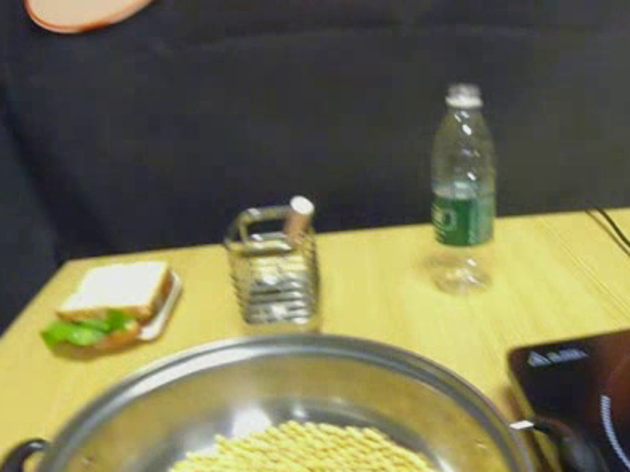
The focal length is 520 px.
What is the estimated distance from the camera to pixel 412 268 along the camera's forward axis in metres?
0.567

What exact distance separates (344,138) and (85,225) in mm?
470

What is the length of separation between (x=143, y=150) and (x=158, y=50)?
0.550ft

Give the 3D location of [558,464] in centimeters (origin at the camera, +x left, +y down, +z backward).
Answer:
(-12.3, 14.3, -23.0)

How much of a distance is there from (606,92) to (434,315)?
0.478 metres

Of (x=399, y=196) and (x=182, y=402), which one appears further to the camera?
(x=399, y=196)

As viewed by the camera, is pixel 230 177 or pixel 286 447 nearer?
pixel 286 447

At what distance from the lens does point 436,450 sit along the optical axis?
0.267m

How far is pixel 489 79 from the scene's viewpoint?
0.656 m

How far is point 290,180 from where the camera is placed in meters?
0.766

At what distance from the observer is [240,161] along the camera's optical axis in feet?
2.486

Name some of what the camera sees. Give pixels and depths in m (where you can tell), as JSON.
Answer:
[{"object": "steel pot", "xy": [380, 384], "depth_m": 0.300}, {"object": "sandwich plate", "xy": [110, 304], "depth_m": 0.490}, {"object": "wire holder", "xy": [272, 264]}, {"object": "water bottle", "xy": [462, 188]}]

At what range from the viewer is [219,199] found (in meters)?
0.788

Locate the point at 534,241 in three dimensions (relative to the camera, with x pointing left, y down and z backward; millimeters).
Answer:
(-267, 6, -587)

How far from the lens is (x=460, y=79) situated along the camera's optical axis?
26.16 inches

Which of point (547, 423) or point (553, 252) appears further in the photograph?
point (553, 252)

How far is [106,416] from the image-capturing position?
0.947 ft

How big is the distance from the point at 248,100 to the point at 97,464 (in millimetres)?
575
